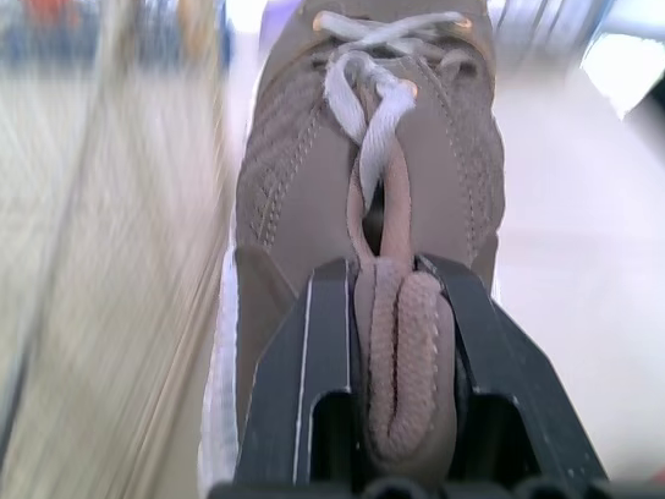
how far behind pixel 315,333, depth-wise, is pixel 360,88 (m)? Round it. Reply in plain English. Behind pixel 315,333, at a greater camera distance, sits pixel 360,88, by 0.05 m.
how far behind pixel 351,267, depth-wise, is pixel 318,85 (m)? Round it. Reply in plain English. Behind pixel 351,267, at a greater camera distance, sits pixel 318,85, by 0.03 m.
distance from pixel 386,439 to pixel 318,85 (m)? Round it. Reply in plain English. The 3D distance between pixel 386,439 and pixel 318,85 comes to 0.09 m.
